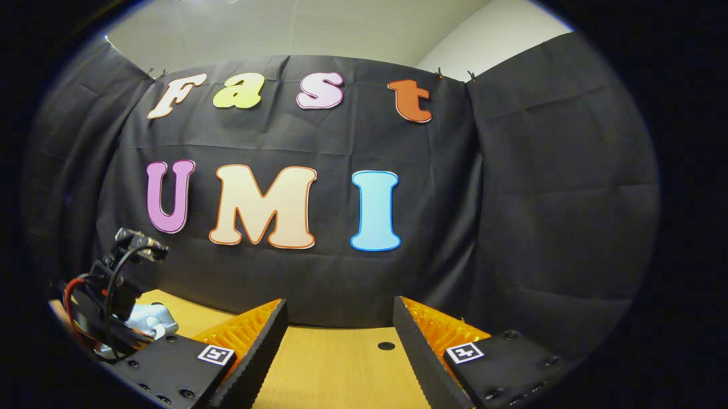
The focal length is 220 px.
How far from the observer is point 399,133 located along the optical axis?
0.846m

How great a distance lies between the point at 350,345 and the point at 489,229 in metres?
0.740

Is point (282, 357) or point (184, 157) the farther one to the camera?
point (184, 157)

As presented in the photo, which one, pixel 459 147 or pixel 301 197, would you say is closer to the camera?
pixel 301 197

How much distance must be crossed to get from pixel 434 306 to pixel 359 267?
0.406 m

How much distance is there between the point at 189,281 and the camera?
1.877 feet

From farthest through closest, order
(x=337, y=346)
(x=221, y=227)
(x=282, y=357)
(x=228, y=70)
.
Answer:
(x=228, y=70) → (x=221, y=227) → (x=337, y=346) → (x=282, y=357)

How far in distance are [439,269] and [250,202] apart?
0.787 meters

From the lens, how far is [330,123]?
0.806 metres

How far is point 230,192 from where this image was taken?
2.160 ft

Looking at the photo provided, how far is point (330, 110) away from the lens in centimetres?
81.5

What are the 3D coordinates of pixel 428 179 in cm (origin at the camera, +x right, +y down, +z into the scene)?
(26.0, -11.5, 82.8)

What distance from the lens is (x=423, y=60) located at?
5.996 ft

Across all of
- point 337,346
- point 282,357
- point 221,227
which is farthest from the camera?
point 221,227

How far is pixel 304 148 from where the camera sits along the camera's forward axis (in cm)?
76.4

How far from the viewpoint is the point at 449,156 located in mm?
856

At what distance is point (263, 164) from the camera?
712 mm

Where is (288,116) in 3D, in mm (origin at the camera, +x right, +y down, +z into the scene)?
(-299, -415, 773)

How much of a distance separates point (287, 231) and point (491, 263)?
0.821m

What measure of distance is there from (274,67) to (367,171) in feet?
2.514

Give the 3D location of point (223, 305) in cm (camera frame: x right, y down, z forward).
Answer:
(-52.5, 44.3, 60.3)

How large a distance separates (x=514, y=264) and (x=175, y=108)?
1.680m
